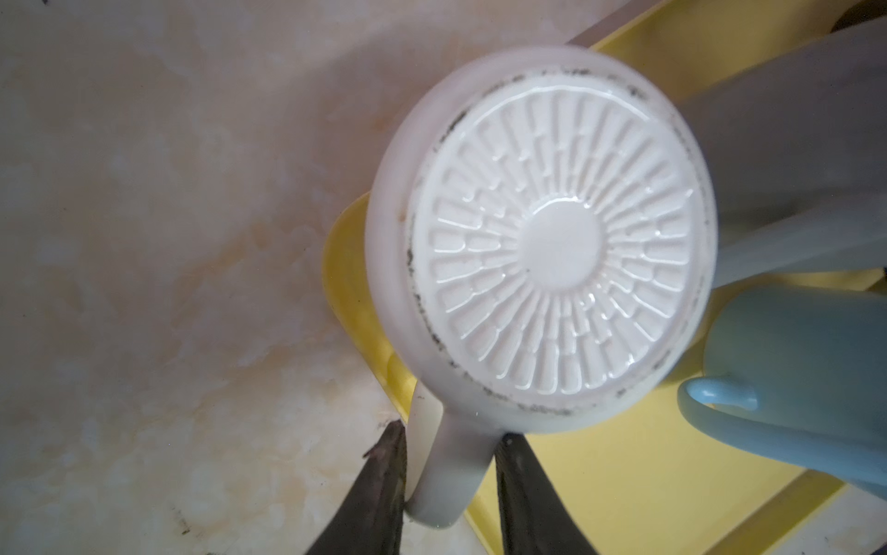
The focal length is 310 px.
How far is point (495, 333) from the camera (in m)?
0.074
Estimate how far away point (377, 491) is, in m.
0.069
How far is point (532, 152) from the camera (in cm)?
7.2
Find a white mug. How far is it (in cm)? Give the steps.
Location: (551, 249)
Opposite edges: (374, 305), (715, 248)
Apparent span = √((715 − 374)² + (305 − 248)²) = 346 px
True span ≈ 8.8 cm
Depth = focal length × true span ÷ apparent span = 310 × 8.8 ÷ 346 = 7.9 cm
